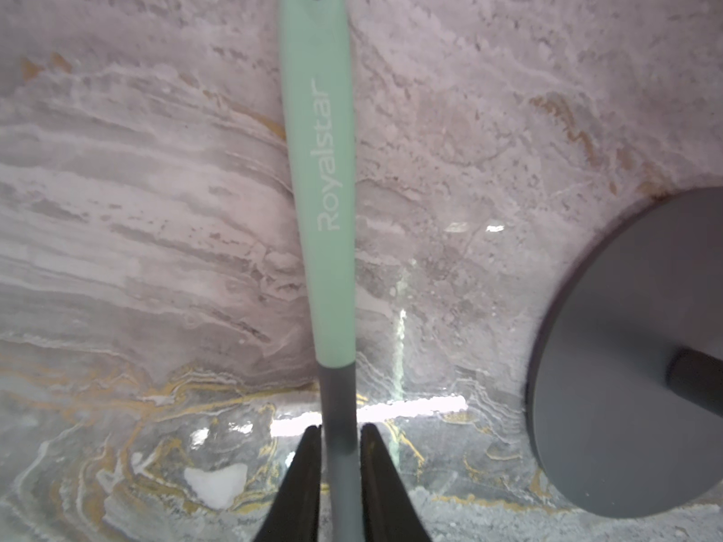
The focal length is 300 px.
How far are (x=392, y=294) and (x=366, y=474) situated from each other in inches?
1.98

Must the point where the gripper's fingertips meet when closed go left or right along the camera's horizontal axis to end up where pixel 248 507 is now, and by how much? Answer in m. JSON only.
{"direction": "left", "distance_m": 0.036}

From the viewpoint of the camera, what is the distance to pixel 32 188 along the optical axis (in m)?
0.07

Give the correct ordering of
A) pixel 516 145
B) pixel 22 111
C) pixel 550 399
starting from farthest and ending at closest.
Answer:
pixel 550 399
pixel 516 145
pixel 22 111

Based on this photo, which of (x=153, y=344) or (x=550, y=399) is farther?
(x=550, y=399)

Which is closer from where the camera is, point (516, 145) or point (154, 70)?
point (154, 70)

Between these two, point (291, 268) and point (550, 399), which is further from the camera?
point (550, 399)

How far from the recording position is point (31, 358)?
0.276 feet

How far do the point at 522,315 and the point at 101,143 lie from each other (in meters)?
0.14

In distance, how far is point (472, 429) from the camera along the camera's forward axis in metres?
0.13

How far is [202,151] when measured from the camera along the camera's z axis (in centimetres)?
8.3

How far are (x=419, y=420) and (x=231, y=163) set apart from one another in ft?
0.35

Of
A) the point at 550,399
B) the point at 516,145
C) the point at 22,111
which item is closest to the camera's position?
the point at 22,111

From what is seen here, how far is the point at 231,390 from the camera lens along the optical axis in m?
0.10

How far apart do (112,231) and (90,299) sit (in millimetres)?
21

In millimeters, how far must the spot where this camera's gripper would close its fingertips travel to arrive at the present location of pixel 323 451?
21

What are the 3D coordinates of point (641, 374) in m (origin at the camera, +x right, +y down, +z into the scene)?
(0.113, 0.039, 0.132)

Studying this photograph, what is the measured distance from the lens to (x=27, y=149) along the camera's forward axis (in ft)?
0.24

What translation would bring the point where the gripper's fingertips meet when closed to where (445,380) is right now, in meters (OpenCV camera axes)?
(0.038, -0.010, 0.022)

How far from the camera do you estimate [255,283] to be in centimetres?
9.4

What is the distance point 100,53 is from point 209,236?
1.97 inches

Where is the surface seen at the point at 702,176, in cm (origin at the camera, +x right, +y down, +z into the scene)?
(12.8, -3.4, 12.3)

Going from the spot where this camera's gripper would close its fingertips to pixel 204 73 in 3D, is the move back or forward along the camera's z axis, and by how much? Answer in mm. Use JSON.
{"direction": "back", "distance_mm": 17}

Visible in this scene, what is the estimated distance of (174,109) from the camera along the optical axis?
3.12 inches

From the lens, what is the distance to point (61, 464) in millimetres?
93

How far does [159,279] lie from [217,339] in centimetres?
2.4

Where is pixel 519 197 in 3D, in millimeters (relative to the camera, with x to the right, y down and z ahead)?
(54, -24, 108)
